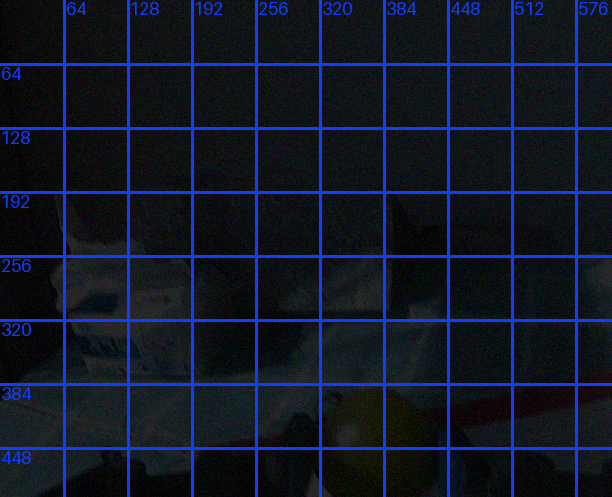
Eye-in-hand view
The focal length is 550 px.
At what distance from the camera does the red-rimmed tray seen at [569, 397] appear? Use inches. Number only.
12.5
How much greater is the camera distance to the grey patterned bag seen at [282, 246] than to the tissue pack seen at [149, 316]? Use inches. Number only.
3.6
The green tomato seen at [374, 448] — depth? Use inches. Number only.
5.0
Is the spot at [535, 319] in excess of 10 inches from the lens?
Yes
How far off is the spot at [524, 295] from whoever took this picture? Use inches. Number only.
19.9
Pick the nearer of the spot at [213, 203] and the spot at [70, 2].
spot at [213, 203]
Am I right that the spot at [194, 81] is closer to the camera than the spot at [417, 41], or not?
No
